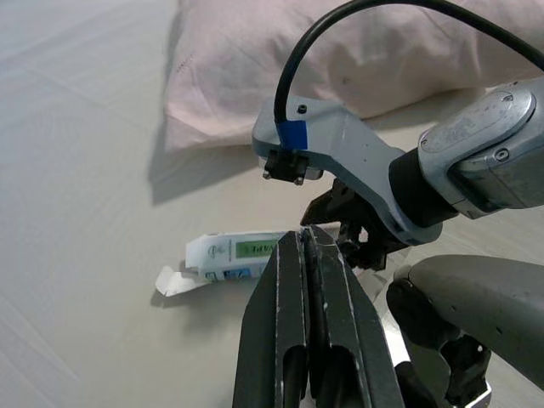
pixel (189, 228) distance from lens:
347 mm.
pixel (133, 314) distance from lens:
303 mm.
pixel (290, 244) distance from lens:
92 mm.
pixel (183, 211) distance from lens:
358 mm.
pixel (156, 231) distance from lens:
348 mm.
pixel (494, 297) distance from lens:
322 mm.
